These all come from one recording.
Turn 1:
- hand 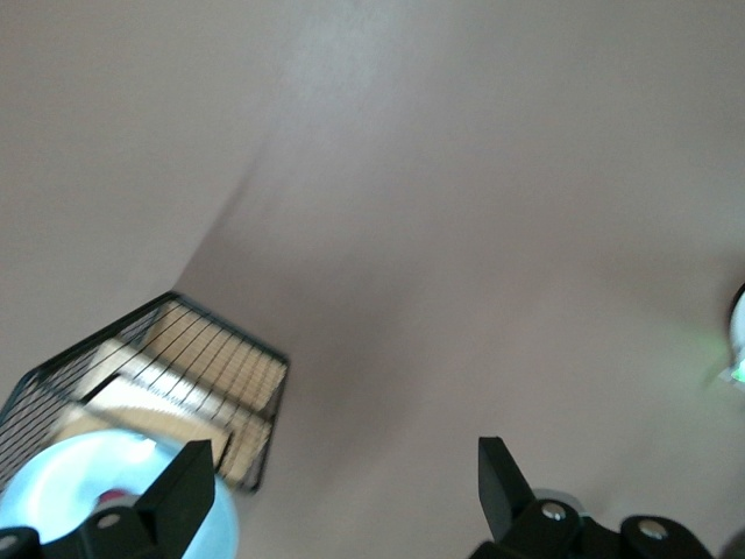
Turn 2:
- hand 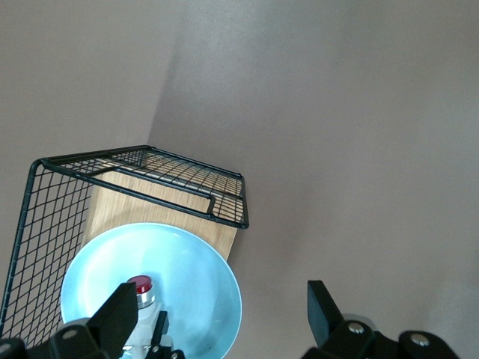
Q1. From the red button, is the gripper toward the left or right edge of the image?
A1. Right

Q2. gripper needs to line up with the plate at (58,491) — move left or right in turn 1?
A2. Left

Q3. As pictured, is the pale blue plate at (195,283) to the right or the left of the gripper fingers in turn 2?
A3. Left

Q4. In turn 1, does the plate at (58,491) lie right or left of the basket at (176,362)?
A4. Left

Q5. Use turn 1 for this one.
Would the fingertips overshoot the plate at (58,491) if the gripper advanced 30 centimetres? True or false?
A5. True

